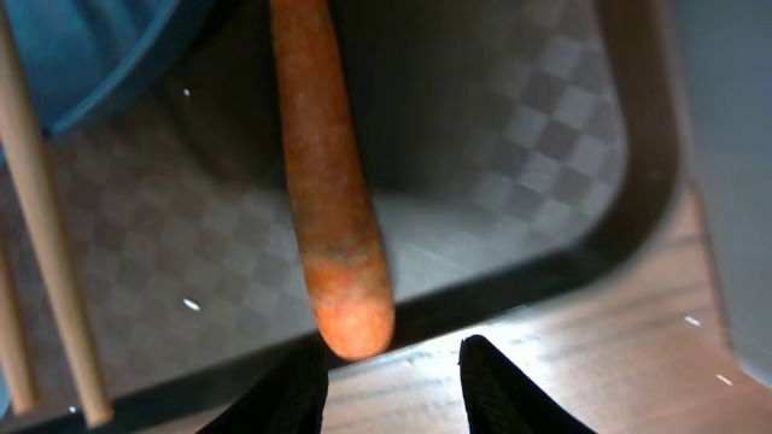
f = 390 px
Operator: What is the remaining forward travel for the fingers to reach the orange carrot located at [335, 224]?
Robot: 3.5 centimeters
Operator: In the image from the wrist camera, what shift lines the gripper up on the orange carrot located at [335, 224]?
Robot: left 1.5 centimeters and up 1.8 centimeters
